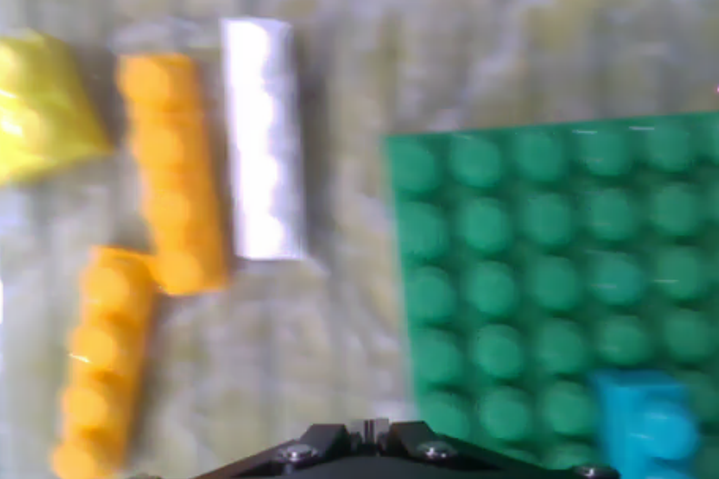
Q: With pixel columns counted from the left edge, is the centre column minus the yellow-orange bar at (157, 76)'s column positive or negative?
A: positive
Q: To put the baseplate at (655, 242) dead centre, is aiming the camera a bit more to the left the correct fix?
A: no
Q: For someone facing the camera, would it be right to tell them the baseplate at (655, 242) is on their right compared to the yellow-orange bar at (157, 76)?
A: no
